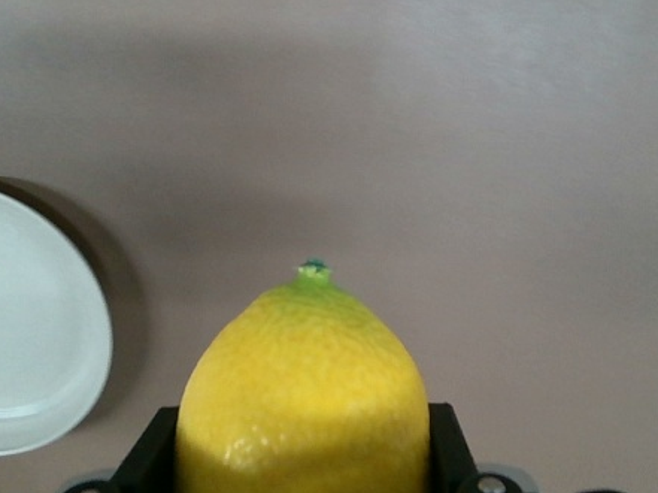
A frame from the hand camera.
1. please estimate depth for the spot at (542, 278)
Maybe 37.8 cm.
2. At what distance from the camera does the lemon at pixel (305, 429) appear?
Looks like 11.6 cm.
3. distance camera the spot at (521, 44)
Around 33.2 cm.
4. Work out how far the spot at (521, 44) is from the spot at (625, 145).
9.2 cm
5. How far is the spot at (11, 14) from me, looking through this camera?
34.0 cm.
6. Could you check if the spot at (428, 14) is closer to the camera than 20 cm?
no
